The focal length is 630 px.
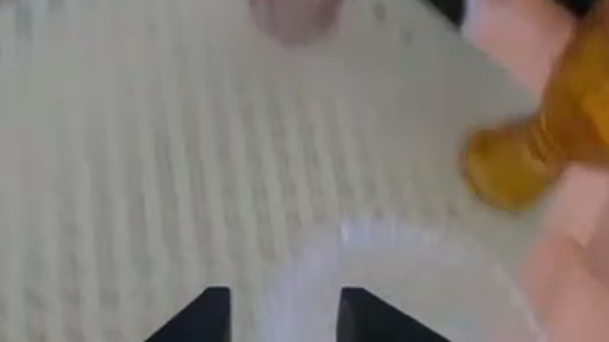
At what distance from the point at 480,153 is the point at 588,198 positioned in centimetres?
26.0

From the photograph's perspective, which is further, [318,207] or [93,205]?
[318,207]

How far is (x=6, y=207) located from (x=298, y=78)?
12.1 cm

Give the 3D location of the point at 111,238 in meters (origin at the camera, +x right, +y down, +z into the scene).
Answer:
(-0.063, 0.022, 0.197)

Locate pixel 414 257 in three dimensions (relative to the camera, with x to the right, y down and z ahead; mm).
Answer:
(40, 33, 240)

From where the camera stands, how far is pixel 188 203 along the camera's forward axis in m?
0.213

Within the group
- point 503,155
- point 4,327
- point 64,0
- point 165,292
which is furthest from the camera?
point 503,155

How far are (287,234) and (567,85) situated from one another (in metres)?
0.104

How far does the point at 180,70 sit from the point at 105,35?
0.098 feet

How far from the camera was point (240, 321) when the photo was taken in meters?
0.204

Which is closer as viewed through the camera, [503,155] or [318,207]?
[318,207]

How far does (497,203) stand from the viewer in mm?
264

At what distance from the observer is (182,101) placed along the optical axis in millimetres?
227

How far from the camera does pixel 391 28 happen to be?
0.279 m

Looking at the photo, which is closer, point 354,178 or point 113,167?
point 113,167

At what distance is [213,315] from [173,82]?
15.3 centimetres

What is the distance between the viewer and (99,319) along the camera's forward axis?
0.611 feet

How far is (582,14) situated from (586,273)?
0.221 m

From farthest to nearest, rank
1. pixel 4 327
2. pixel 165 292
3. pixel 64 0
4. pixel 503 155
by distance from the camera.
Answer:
pixel 503 155 > pixel 64 0 > pixel 165 292 > pixel 4 327

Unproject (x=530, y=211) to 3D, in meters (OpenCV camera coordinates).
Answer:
(0.092, 0.017, 0.271)

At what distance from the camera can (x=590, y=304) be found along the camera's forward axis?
0.445m

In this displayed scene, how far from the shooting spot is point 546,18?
537 mm

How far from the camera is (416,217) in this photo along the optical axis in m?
0.248
